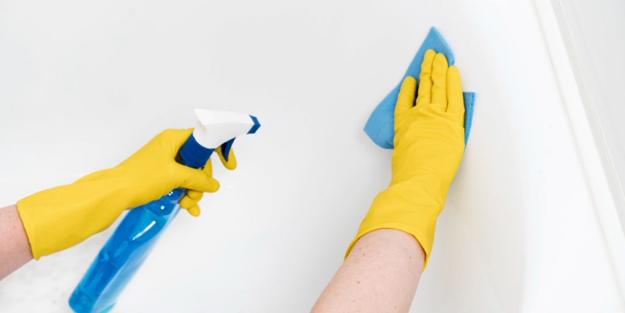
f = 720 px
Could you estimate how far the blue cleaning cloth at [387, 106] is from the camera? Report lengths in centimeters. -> about 102.6cm
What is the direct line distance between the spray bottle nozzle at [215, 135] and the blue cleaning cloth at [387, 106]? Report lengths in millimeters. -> about 296mm
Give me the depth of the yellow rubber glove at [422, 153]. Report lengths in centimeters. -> about 89.7cm
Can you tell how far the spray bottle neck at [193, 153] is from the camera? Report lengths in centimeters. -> about 88.2cm
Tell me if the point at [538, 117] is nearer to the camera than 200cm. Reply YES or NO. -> YES
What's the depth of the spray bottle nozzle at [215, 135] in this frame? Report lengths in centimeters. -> about 83.4cm
